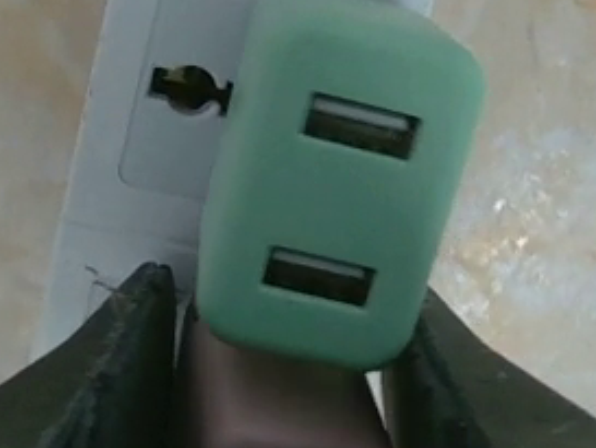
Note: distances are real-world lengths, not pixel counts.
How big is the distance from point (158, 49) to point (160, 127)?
1.2 centimetres

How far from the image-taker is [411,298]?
0.113 m

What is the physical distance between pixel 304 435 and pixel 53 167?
0.296 ft

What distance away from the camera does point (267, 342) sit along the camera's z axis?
0.372ft

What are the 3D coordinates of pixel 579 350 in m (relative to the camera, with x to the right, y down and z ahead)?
(0.059, 0.026, 0.202)

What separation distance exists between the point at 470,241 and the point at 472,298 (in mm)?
12

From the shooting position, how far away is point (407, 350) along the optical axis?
11.4cm

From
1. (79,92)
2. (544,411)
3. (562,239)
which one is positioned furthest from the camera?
(562,239)

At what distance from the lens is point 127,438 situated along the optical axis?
0.088 m

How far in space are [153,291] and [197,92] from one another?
3.1cm

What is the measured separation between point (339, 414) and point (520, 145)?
9.1cm

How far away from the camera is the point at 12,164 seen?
0.175 m

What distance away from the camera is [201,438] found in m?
0.107

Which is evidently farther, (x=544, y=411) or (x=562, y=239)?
(x=562, y=239)

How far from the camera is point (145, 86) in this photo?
0.140 meters

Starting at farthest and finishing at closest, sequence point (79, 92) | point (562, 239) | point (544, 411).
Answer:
point (562, 239)
point (79, 92)
point (544, 411)

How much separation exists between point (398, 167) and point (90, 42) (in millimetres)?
84

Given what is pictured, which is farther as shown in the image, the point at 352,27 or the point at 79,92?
the point at 79,92

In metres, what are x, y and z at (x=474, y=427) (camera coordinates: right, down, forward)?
(0.016, 0.018, 0.086)

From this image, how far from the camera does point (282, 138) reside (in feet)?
0.340

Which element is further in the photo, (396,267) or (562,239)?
(562,239)

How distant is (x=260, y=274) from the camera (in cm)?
10.9

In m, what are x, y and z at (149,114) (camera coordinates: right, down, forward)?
(-0.022, -0.016, 0.141)
